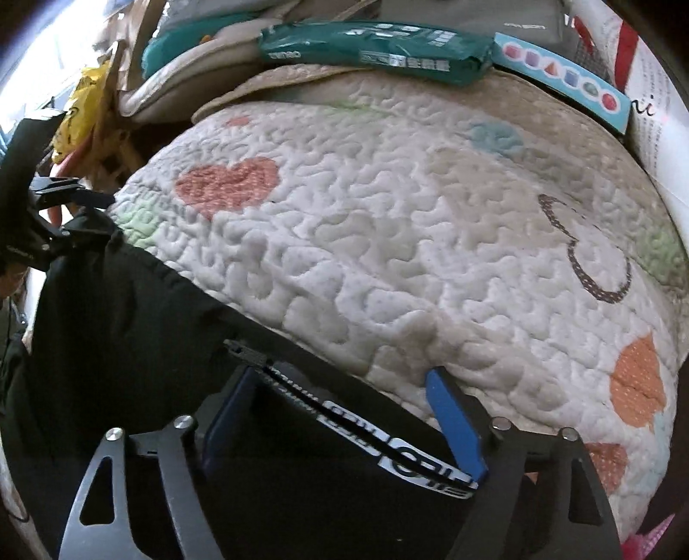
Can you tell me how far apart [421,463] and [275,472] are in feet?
0.19

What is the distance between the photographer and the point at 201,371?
0.11m

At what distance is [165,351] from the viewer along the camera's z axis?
114 mm

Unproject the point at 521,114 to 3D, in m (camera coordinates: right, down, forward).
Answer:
(0.192, -0.194, 0.181)

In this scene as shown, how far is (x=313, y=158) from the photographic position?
0.19 meters

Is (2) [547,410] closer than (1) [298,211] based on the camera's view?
Yes

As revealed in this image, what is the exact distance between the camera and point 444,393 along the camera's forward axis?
0.293 ft

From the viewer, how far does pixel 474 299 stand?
0.408 ft

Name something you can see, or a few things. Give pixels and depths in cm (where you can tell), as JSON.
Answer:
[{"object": "blue box", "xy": [560, 82]}, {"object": "pants", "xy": [129, 323], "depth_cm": 12.1}, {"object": "green packet", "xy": [375, 48]}, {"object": "quilt", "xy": [431, 207], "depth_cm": 15.8}]

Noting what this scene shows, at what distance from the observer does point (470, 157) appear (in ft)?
0.62

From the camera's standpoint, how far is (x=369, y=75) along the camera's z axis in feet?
0.76

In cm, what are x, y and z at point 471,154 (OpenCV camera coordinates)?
(11.7, -12.7, 19.2)

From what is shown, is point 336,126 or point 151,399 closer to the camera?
point 151,399

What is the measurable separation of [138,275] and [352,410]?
0.15 meters

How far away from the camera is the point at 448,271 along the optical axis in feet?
0.44

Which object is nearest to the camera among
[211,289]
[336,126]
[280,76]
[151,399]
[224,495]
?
[224,495]

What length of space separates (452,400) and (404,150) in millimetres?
191

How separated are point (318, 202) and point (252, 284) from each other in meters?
0.07
